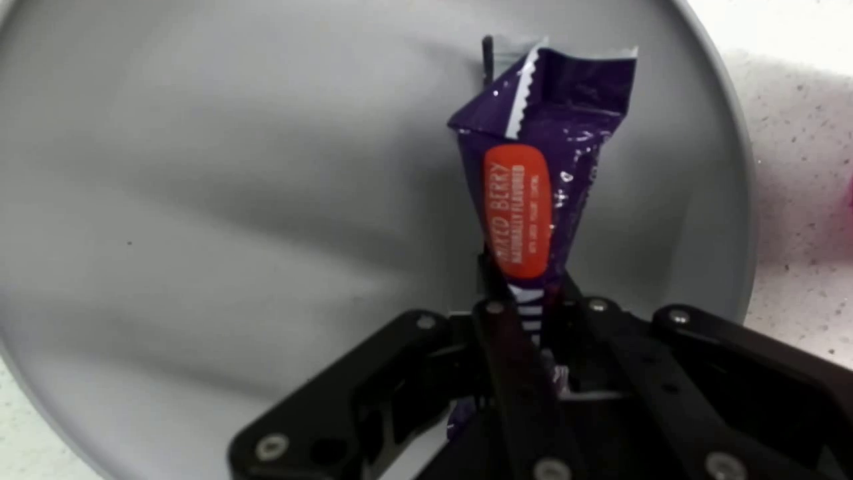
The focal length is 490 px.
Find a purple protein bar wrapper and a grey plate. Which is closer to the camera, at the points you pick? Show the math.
Purple protein bar wrapper: at (534, 127), depth ≈ 12.5 cm
Grey plate: at (235, 211), depth ≈ 17.2 cm
Compare the depths: 12.5 < 17.2
Answer: purple protein bar wrapper
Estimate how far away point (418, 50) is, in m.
0.15
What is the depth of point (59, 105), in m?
0.16
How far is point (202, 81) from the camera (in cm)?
15.8
